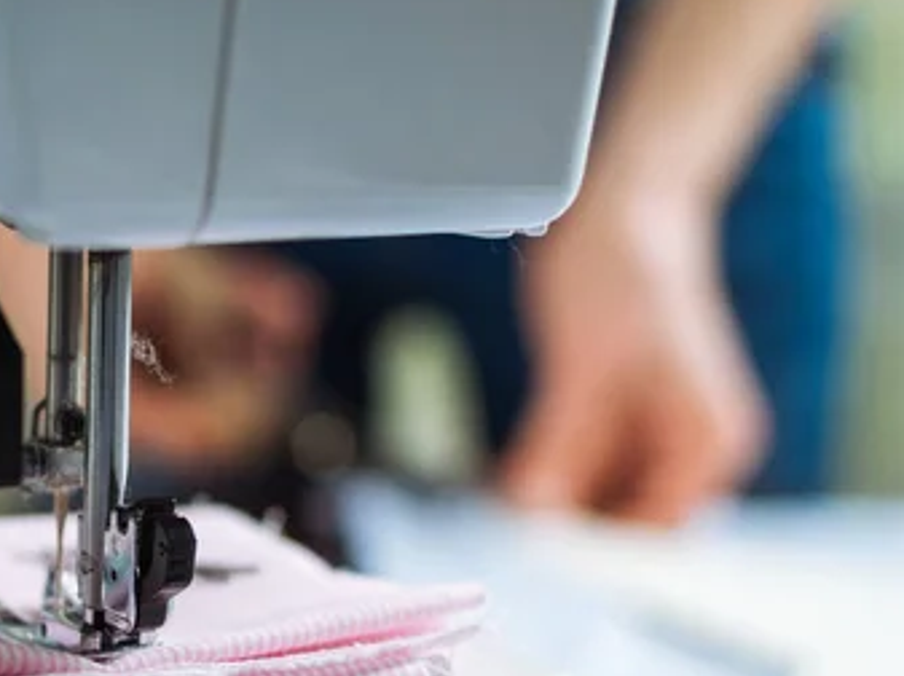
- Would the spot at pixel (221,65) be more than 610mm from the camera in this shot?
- No.
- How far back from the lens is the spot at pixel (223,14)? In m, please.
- Approximately 0.373m.
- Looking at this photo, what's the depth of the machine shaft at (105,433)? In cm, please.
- Looks like 41.4cm.
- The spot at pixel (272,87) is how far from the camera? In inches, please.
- Roughly 14.9in.
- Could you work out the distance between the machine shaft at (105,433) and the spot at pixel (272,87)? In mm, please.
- Estimated: 58mm.
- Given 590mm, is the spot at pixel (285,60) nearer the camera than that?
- Yes.
